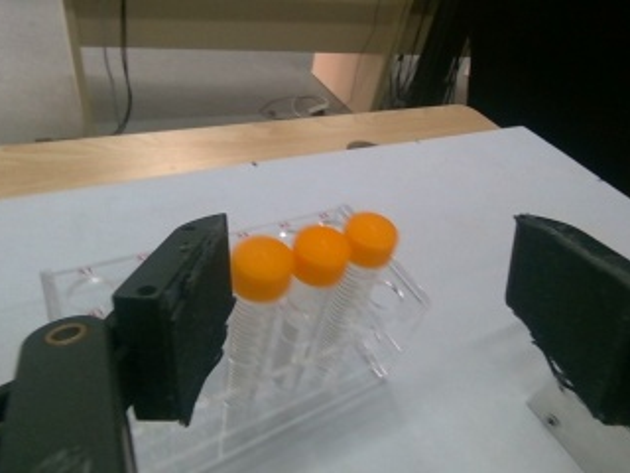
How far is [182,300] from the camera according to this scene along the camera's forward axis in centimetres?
7.2

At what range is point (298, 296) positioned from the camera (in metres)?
0.159

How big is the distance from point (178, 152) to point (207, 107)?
1494mm

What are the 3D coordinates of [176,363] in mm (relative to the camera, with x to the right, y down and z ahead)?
(-23, 21, 70)

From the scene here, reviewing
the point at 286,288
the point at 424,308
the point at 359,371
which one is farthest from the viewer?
the point at 424,308

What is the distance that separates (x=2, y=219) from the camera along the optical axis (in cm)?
28.7

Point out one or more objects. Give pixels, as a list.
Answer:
- clear rack (235,393)

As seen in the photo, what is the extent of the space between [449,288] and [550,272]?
23.8cm

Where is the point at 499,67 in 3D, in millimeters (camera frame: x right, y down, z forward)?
(573, -524, 1305)

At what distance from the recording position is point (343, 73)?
199.2 centimetres

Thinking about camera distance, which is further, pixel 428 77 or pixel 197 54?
pixel 197 54

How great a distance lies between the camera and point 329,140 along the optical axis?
1.584 ft

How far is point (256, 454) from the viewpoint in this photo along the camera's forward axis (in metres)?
0.207

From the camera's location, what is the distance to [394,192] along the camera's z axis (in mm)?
397

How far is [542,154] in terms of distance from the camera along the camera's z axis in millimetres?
520

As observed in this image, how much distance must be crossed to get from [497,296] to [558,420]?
10.2cm

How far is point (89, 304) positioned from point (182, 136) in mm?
295

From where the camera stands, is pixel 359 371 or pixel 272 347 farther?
pixel 359 371
